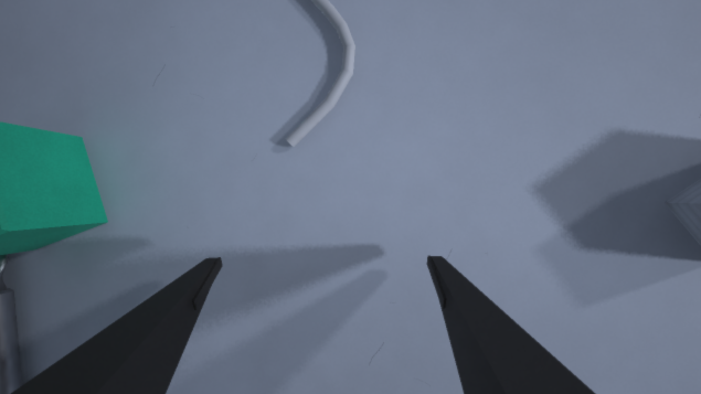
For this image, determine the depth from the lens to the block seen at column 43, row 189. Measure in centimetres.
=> Around 13.1 cm.
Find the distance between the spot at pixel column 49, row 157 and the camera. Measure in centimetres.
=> 13.8 cm from the camera.
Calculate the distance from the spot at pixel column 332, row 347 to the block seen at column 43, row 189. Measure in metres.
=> Somewhere around 0.131 m.
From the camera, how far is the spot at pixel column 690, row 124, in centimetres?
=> It's roughly 12.1 cm from the lens.
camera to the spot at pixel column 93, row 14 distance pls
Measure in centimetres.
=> I'd estimate 15.7 cm.
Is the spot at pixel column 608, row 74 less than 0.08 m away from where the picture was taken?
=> No
